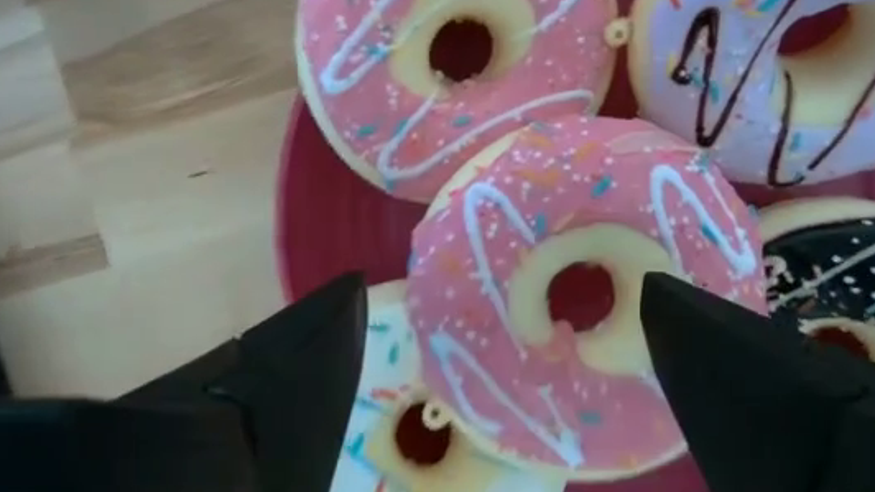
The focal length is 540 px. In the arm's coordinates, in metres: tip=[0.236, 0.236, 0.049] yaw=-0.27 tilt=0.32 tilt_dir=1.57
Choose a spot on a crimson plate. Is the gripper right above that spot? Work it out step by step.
Crimson plate: pixel (324, 203)
Spot straight below the gripper: (509, 297)
Offset right in the image ≈ -0.054 m
Offset up in the image ≈ 0.018 m
Image right, in the arm's axes = (cos(yaw), sin(yaw)) = (cos(-0.27), sin(-0.27)) = (0.964, -0.267)
Image up, in the arm's axes = (-sin(yaw), cos(yaw)) = (0.267, 0.964)
Move = offset right * image right + offset up * image up = -0.054 * (0.964, -0.267) + 0.018 * (0.267, 0.964) = (-0.047, 0.032) m
Goal = tip + move = (0.236, 0.236) + (-0.047, 0.032) = (0.189, 0.268) m
Distance to move = sqrt((-0.047)^2 + 0.032^2) = 0.057 m
Lined up (within 0.02 m)? 0.057 >= 0.02, so no
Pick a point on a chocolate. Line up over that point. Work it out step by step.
Chocolate: pixel (851, 293)
Spot straight below the gripper: (509, 297)
Offset right in the image ≈ 0.082 m
Offset up in the image ≈ -0.003 m
Image right, in the arm's axes = (cos(yaw), sin(yaw)) = (cos(-0.27), sin(-0.27)) = (0.964, -0.267)
Image up, in the arm's axes = (-sin(yaw), cos(yaw)) = (0.267, 0.964)
Move = offset right * image right + offset up * image up = 0.082 * (0.964, -0.267) + (-0.003) * (0.267, 0.964) = (0.078, -0.025) m
Goal = tip + move = (0.236, 0.236) + (0.078, -0.025) = (0.314, 0.211) m
Distance to move = sqrt(0.078^2 + (-0.025)^2) = 0.082 m
Lined up already (within 0.02 m)? 0.082 >= 0.02, so no
